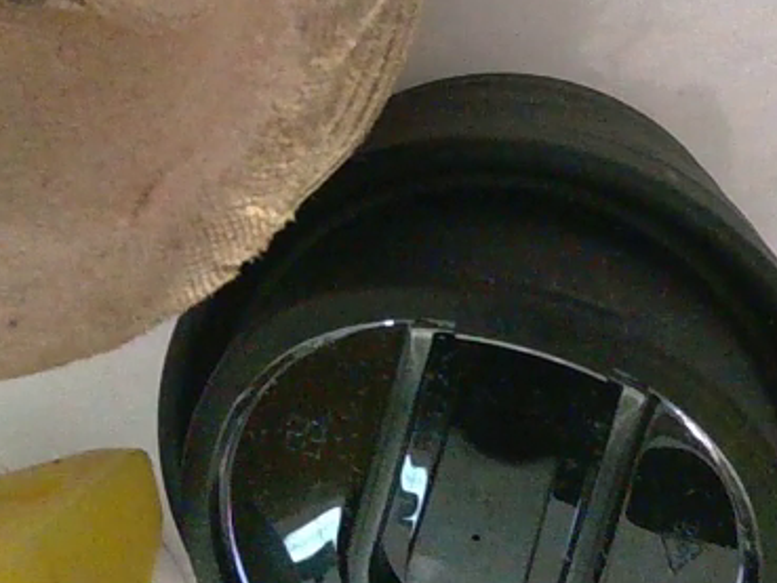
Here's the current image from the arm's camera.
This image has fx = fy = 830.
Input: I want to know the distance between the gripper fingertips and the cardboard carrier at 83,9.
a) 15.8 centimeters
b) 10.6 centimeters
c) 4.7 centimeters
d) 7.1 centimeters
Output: d
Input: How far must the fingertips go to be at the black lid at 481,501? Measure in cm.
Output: 0.4 centimeters
